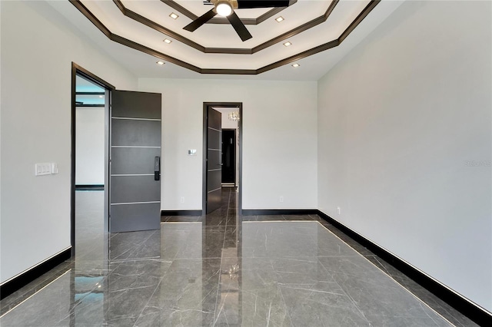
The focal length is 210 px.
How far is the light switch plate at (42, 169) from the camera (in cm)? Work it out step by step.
Edges: (34, 169), (52, 169)
Actual size ~ 18.3 cm
Apparent size = 52 - 34 = 18 px
Depth = focal length * actual size / apparent size = 210 * 18.3 / 18 = 213.5 cm
